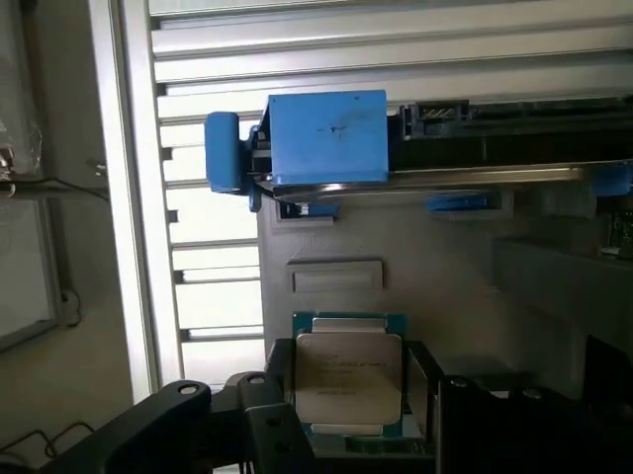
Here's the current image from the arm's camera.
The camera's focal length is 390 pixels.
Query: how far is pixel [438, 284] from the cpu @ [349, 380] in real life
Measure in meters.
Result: 0.124m
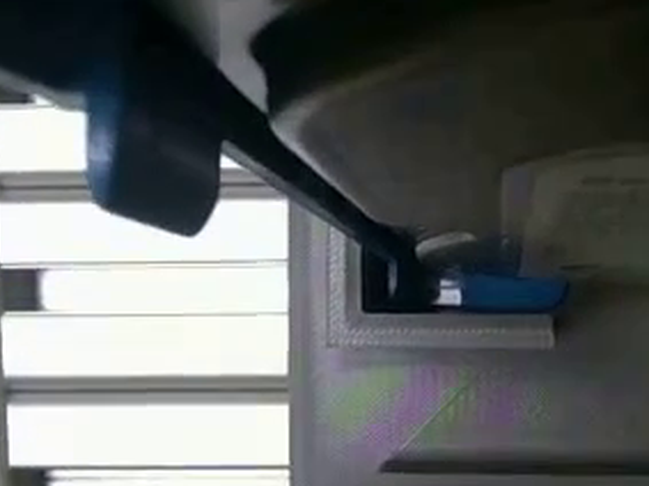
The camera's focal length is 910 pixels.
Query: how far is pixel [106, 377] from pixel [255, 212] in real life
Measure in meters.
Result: 0.045m
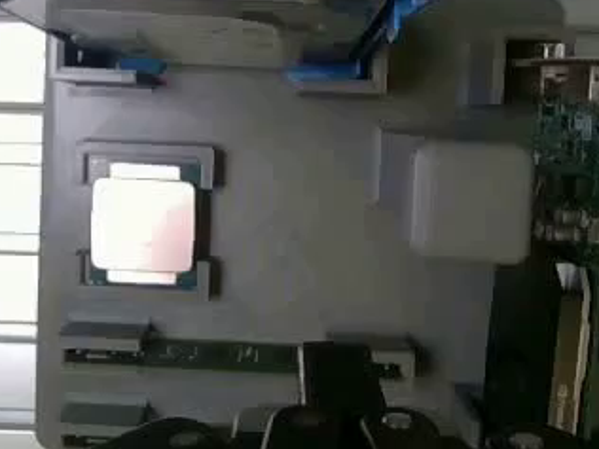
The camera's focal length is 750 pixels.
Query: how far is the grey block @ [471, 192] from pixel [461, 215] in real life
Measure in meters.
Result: 0.006m
